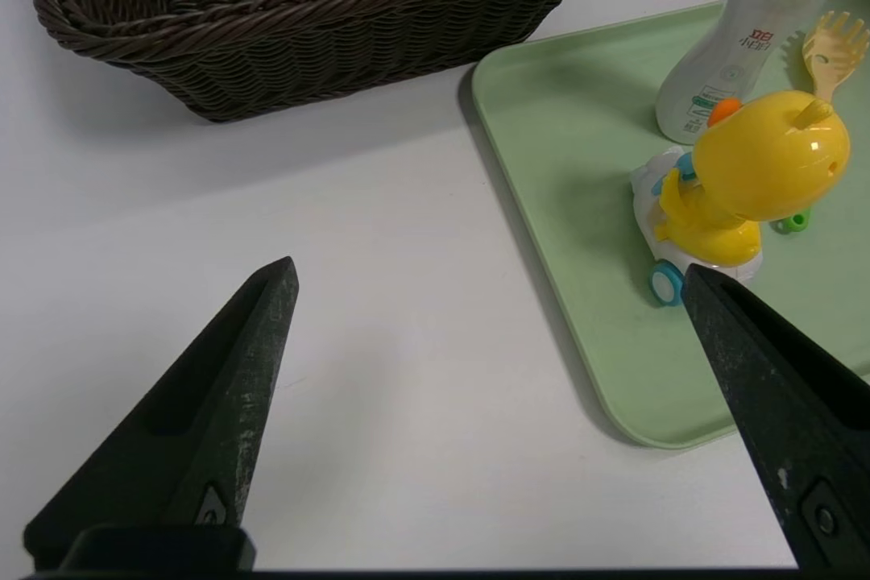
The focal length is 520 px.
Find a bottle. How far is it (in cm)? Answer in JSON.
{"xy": [711, 77], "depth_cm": 28.3}
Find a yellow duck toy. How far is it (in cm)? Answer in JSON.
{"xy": [772, 147], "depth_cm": 19.9}
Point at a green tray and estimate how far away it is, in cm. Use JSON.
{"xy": [862, 276], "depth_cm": 30.4}
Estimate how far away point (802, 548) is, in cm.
8.2
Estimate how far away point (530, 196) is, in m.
0.316
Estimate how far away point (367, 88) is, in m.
0.343
